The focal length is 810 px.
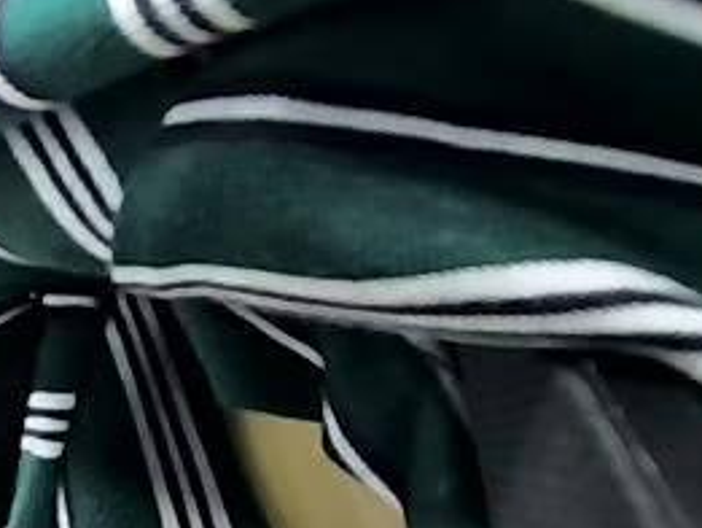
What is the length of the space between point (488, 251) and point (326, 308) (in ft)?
0.05

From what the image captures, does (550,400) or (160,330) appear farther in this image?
(160,330)

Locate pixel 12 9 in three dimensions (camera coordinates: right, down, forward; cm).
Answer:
(-3.3, -2.5, 7.6)

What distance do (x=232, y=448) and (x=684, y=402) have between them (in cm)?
6.1

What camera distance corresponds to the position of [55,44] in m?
0.07

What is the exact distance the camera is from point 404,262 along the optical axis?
6.9 centimetres

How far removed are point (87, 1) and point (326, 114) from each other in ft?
0.08

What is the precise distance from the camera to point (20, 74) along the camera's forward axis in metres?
0.08

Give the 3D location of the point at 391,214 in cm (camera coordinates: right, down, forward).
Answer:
(0.3, -0.4, 7.0)

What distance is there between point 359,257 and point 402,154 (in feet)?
0.03

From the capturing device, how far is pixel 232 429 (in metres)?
0.11

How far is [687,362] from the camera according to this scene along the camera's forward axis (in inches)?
2.71

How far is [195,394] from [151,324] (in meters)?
0.01

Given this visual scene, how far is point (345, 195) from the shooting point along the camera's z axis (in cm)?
7.1

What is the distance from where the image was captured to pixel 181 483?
0.357 feet

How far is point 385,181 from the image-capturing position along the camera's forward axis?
71mm

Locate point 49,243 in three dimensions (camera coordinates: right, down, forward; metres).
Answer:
(-0.034, -0.002, 0.089)

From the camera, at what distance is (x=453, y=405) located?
8.5cm

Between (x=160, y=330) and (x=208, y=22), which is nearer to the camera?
(x=208, y=22)
